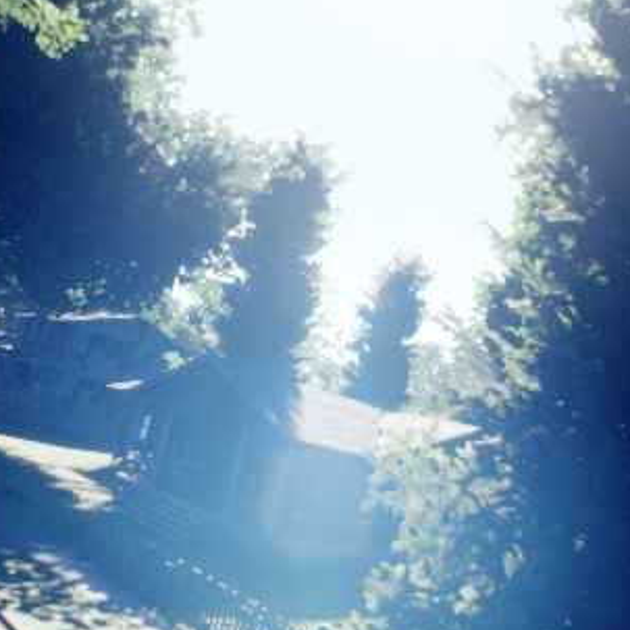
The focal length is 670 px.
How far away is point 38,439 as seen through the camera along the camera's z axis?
1685 inches

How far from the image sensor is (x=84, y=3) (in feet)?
101

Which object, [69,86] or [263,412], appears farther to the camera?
[69,86]

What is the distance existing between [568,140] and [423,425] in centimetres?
1988

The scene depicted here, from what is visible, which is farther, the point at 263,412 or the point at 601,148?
the point at 263,412

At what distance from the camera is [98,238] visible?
36.7 metres

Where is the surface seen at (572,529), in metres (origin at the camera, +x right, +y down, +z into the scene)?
(3.52, 2.93, 8.74)

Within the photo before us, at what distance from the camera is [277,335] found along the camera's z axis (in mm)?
37821

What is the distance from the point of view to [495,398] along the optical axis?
9.82m

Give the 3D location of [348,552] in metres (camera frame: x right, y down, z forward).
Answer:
(1.27, 8.85, 24.10)

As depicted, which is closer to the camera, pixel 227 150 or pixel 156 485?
pixel 156 485

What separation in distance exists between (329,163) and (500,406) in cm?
3205

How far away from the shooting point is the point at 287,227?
3758cm

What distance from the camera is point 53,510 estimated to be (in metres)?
22.9

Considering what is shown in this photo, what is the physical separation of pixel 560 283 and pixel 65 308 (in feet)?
111

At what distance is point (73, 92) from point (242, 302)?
43.8 ft

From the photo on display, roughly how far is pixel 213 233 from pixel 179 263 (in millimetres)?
2968

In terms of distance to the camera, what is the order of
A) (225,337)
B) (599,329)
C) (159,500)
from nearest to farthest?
(599,329) → (159,500) → (225,337)

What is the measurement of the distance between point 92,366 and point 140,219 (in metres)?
19.8

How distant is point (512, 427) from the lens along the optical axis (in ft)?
29.5

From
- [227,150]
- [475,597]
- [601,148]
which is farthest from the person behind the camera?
[227,150]

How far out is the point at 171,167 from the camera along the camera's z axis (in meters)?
34.4

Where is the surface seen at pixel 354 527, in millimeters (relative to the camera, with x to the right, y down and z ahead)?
(1567, 8288, 25239)
